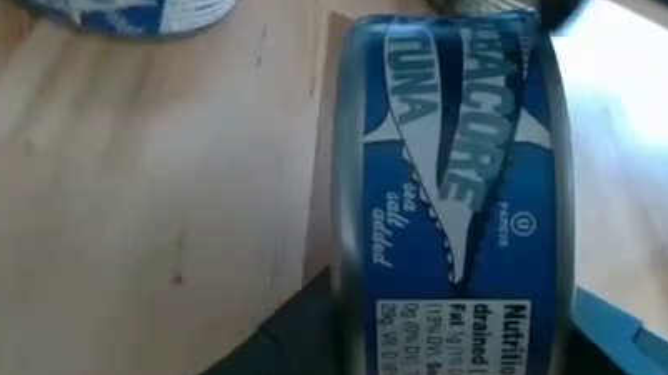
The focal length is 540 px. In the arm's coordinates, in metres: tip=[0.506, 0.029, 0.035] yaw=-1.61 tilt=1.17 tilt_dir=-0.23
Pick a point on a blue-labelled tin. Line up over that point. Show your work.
Blue-labelled tin: pixel (450, 224)
Spot straight below the gripper: (444, 283)
Gap right in the image: about -0.016 m
Gap up in the image: about -0.014 m, after correcting for the viewing angle (in raw pixels, the point is above the landing spot)
Image right, in the arm's axes = (cos(yaw), sin(yaw)) = (cos(-1.61), sin(-1.61)) = (-0.039, -0.999)
Image up, in the arm's axes = (-sin(yaw), cos(yaw)) = (0.999, -0.039)
Move = gap right * image right + gap up * image up = -0.016 * (-0.039, -0.999) + (-0.014) * (0.999, -0.039) = (-0.013, 0.017) m
New position = tip + move = (0.506, 0.029) + (-0.013, 0.017) = (0.493, 0.046) m
Length of the move = sqrt((-0.013)^2 + 0.017^2) = 0.021 m
Lined up before moving (within 0.02 m)? 0.021 >= 0.02, so no
